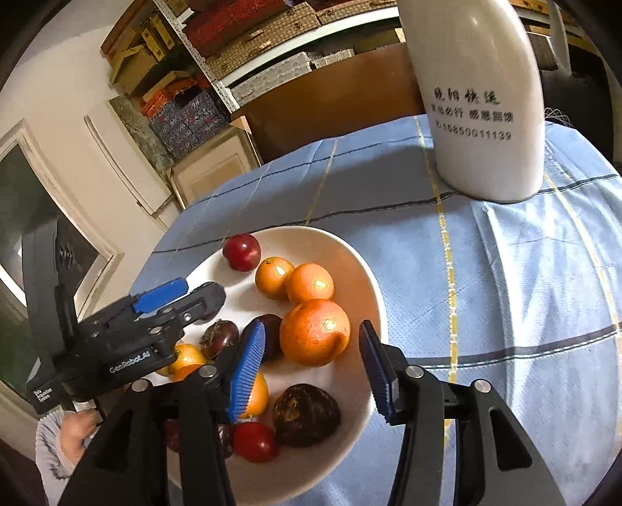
Which way, up or down in the image, would the red plum at 241,252 have to slide to end up at the tall white jug at 482,101?

up

When the tall white jug at 482,101 is moved to the white plate at 369,296, does it go right or left in the photo?

left

In image coordinates, is the white plate at 369,296 located right or left of the red plum at 241,252?

right

Compared with 2 cm, is the red plum at 241,252 narrower? Return a boolean.

false

Picture-wise, does getting the white plate at 369,296 to the tall white jug at 482,101 require moving it down or up?

up

The white plate at 369,296 is the target. Does the red plum at 241,252 need to go farther from the camera or closer to it to reach it? Answer with one word.

closer

